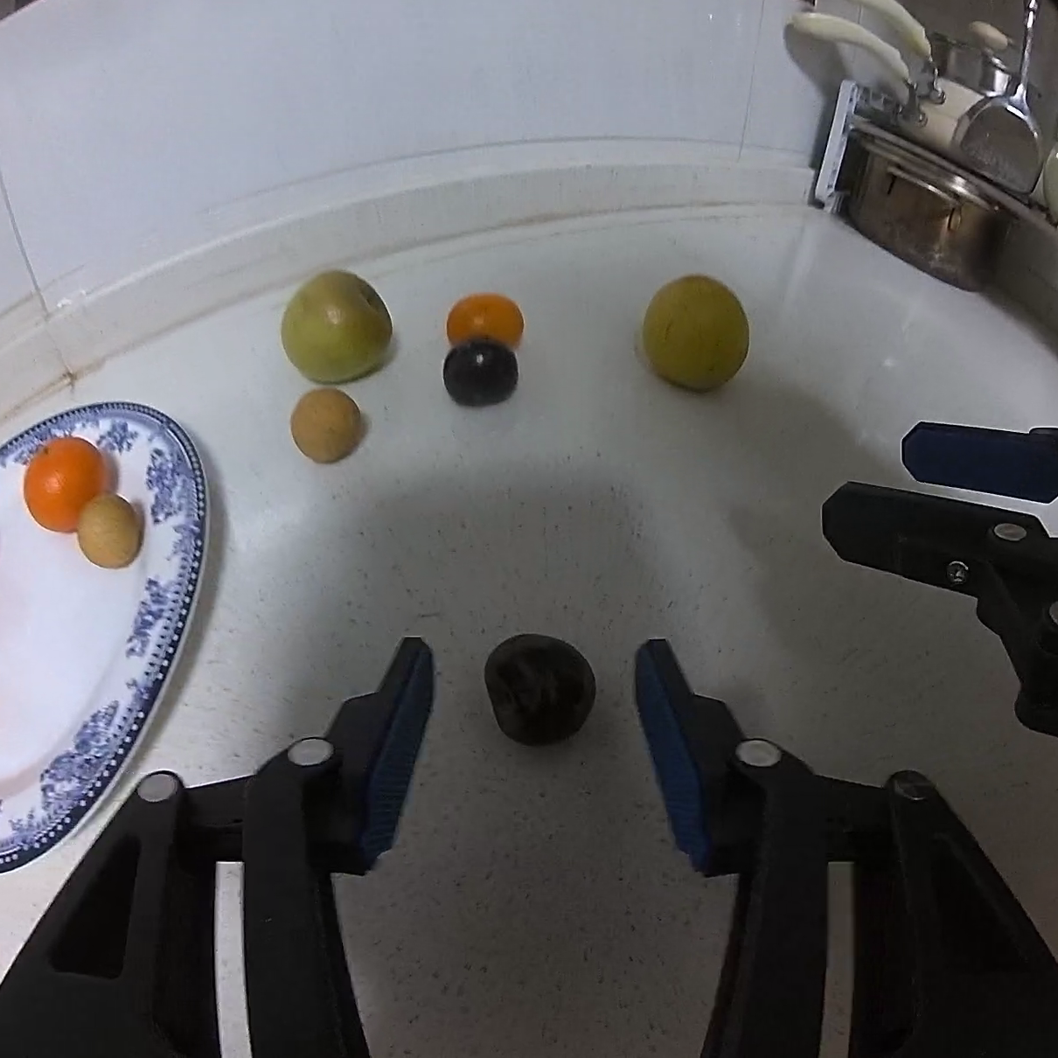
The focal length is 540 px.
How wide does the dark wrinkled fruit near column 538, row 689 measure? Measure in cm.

2.6 cm.

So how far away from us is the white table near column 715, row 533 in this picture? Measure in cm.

17.9 cm.

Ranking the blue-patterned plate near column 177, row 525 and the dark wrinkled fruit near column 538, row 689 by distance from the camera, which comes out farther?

The blue-patterned plate.

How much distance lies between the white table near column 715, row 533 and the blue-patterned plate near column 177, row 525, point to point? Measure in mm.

188 mm.

